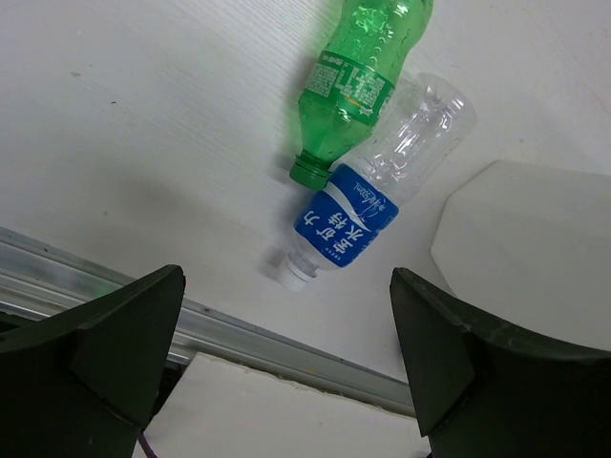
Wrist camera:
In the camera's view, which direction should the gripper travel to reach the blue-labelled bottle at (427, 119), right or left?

right

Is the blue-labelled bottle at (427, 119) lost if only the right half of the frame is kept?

no

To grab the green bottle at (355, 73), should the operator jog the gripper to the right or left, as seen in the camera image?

right

